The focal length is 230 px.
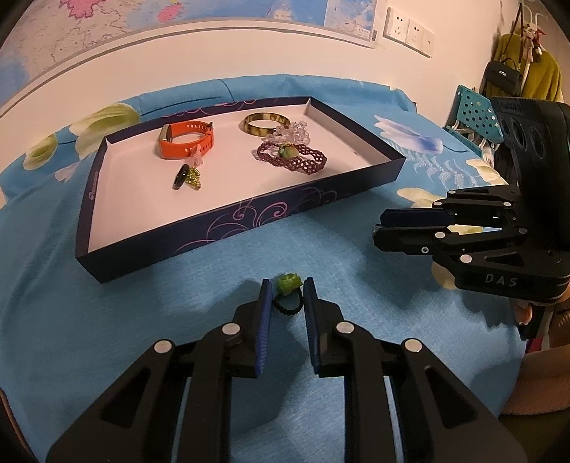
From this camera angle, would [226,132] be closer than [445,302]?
No

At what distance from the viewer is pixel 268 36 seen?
27.3cm

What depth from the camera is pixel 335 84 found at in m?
0.384

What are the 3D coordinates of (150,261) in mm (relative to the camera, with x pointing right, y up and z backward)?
(-89, -20, -129)

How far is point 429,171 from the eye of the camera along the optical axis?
25.9 centimetres

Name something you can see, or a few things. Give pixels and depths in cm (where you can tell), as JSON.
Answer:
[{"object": "horn bangle", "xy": [265, 123]}, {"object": "navy tray", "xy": [247, 215], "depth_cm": 14.7}, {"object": "orange watch band", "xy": [185, 139]}, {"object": "small black ring", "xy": [179, 182]}, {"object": "purple beaded bracelet", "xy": [293, 162]}, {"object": "green stone", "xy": [290, 290], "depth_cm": 12.9}]

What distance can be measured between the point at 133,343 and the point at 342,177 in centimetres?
18.6

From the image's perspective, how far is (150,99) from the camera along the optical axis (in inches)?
9.89

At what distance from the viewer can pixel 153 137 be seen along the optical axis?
224 millimetres

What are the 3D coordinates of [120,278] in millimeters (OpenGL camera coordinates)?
(-113, -33, -121)

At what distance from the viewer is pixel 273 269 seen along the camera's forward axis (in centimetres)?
14.3

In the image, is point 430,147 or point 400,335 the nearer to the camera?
point 400,335

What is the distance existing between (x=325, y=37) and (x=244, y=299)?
465mm

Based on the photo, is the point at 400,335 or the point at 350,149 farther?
the point at 350,149

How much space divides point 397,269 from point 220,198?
0.494ft

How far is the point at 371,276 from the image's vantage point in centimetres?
14.7

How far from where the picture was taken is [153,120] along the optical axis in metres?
0.212

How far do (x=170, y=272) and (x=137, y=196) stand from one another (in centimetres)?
9.0
